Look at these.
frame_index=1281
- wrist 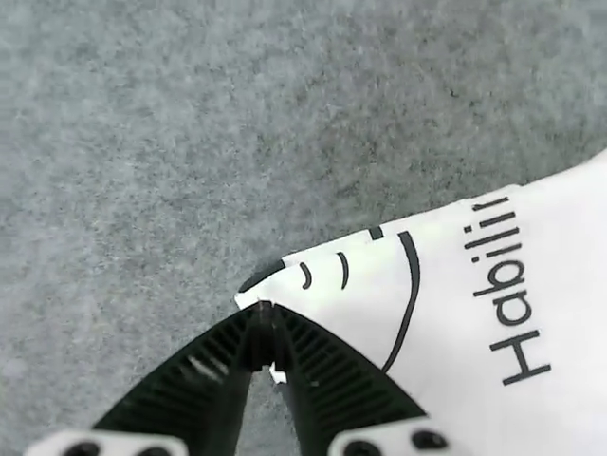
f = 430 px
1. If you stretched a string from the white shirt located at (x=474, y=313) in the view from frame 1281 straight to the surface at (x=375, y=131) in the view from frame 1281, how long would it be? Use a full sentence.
The actual distance between the white shirt located at (x=474, y=313) in the view from frame 1281 and the surface at (x=375, y=131) in the view from frame 1281 is close to 0.079 m.
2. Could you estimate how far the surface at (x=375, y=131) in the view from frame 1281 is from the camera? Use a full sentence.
Seen from the camera, the surface at (x=375, y=131) in the view from frame 1281 lies at a depth of 0.170 m.
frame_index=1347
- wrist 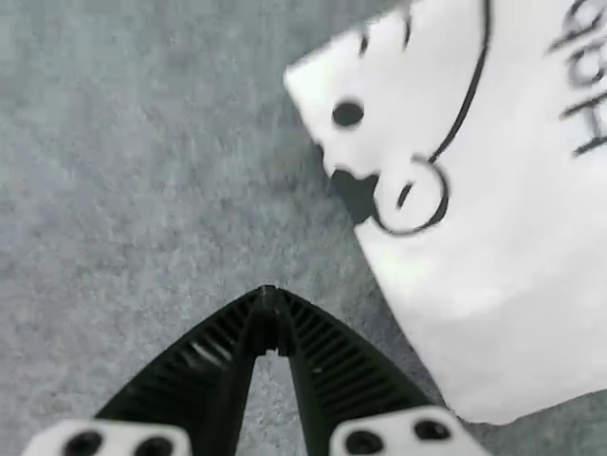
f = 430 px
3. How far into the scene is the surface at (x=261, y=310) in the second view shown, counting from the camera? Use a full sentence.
The surface at (x=261, y=310) in the second view shown sits 0.117 m from the camera.
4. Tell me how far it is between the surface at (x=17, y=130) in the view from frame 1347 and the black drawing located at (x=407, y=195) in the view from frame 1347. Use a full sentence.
Measured in 3D, the distance from the surface at (x=17, y=130) in the view from frame 1347 to the black drawing located at (x=407, y=195) in the view from frame 1347 is 0.148 m.
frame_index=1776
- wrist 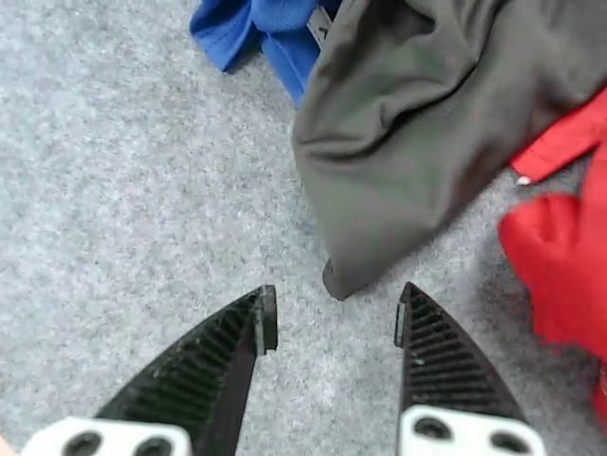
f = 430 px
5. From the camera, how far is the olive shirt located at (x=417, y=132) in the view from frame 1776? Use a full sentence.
The z-distance from the camera to the olive shirt located at (x=417, y=132) in the view from frame 1776 is 0.171 m.
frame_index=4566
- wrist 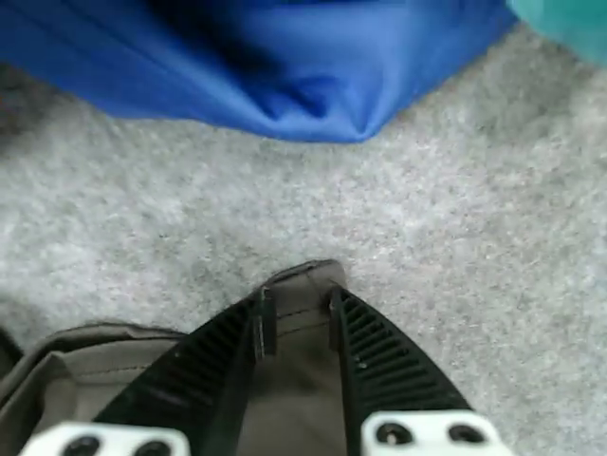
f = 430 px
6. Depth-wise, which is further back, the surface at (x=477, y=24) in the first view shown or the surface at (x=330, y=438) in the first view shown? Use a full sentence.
Depth comparison of the surface at (x=477, y=24) in the first view shown and the surface at (x=330, y=438) in the first view shown: the farther is the surface at (x=477, y=24) in the first view shown.
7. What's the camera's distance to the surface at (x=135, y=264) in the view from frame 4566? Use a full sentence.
By my estimate, the surface at (x=135, y=264) in the view from frame 4566 is 0.132 m from the camera.
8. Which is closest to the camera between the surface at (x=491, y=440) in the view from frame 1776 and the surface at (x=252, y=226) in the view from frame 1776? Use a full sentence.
Looking at the surface at (x=491, y=440) in the view from frame 1776 and the surface at (x=252, y=226) in the view from frame 1776, what sits nearer the lens is the surface at (x=491, y=440) in the view from frame 1776.
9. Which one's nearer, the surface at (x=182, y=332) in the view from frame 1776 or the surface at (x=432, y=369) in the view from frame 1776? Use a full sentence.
For the surface at (x=182, y=332) in the view from frame 1776 versus the surface at (x=432, y=369) in the view from frame 1776, closer to the camera is the surface at (x=432, y=369) in the view from frame 1776.
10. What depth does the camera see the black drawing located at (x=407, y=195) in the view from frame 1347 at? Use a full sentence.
The range from the camera to the black drawing located at (x=407, y=195) in the view from frame 1347 is 0.157 m.
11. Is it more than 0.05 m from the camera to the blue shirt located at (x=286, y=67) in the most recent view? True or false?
true
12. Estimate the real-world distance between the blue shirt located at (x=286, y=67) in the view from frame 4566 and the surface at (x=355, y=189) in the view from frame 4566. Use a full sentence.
distance from the blue shirt located at (x=286, y=67) in the view from frame 4566 to the surface at (x=355, y=189) in the view from frame 4566 is roughly 0.043 m
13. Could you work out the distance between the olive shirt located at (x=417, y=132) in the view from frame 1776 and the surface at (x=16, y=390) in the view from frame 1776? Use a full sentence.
From the olive shirt located at (x=417, y=132) in the view from frame 1776 to the surface at (x=16, y=390) in the view from frame 1776 it is 0.210 m.
